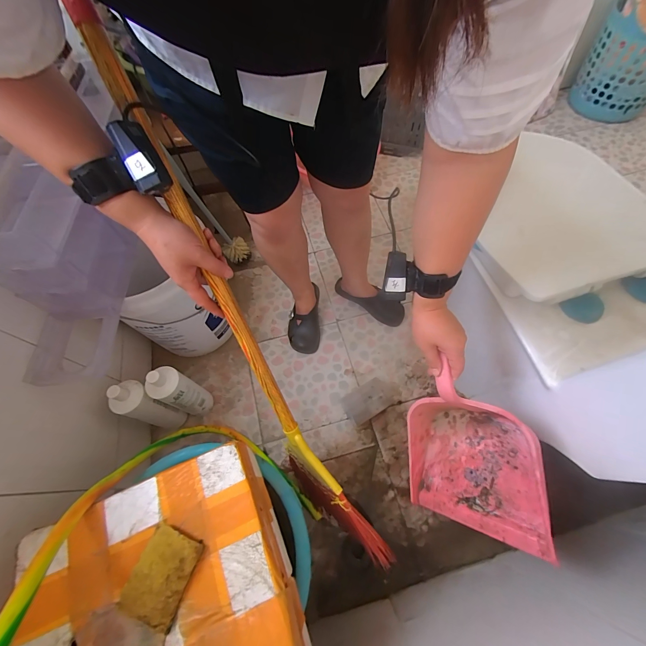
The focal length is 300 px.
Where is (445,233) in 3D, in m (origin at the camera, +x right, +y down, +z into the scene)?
(0.148, -0.108, 0.360)

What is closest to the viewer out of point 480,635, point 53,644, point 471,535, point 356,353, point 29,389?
point 53,644

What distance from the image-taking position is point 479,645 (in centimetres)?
44.7

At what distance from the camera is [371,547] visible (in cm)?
51.7

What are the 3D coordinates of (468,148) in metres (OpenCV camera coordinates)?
(0.140, -0.169, 0.287)

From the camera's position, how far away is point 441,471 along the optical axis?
59.2cm

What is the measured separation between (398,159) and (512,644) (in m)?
1.49

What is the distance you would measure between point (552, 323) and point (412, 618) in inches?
22.61

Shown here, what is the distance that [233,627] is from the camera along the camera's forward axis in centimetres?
34.0

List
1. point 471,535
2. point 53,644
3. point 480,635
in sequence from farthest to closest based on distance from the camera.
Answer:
point 471,535 → point 480,635 → point 53,644

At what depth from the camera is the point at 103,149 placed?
12.64 inches

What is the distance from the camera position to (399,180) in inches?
50.54

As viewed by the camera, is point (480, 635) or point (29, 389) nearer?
point (480, 635)

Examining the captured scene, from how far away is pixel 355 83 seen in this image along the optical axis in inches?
16.22

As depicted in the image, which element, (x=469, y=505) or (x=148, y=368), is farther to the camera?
(x=148, y=368)

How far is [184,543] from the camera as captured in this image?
0.36 m

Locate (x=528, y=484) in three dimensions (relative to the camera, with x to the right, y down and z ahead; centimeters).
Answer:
(33.7, 26.4, 48.8)

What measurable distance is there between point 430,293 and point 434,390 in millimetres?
546

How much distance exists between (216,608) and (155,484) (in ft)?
0.55

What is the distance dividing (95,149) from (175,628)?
545mm

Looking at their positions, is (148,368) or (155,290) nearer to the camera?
(155,290)

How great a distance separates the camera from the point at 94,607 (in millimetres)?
352

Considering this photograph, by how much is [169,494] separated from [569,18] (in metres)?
0.61
